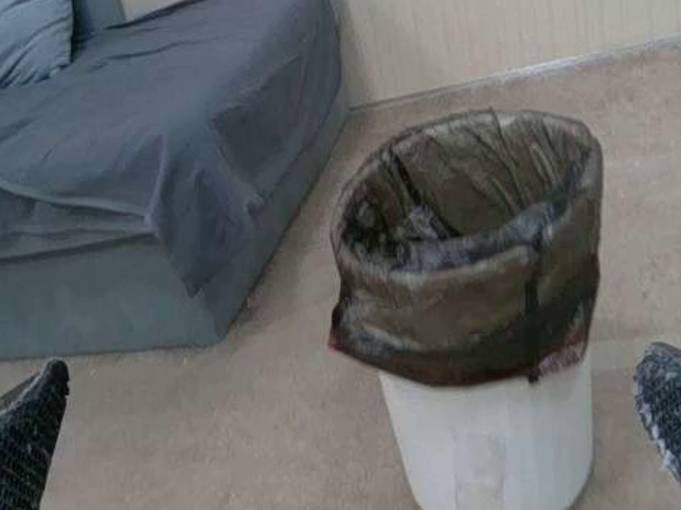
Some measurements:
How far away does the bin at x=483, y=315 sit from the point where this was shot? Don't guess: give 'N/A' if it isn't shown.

approx. 560 millimeters

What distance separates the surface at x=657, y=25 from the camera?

approx. 1458 millimeters

